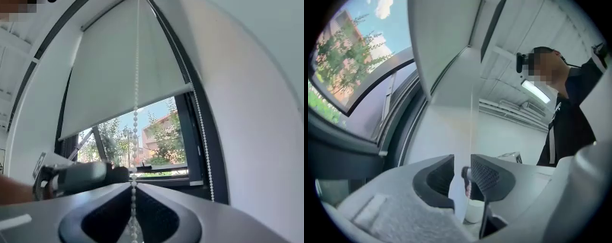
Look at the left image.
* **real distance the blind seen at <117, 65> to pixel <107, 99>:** 7.0 inches
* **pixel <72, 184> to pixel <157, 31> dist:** 23.6 inches
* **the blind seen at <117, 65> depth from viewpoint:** 19.0 inches
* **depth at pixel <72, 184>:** 4.3 inches
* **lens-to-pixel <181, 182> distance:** 10.6 inches
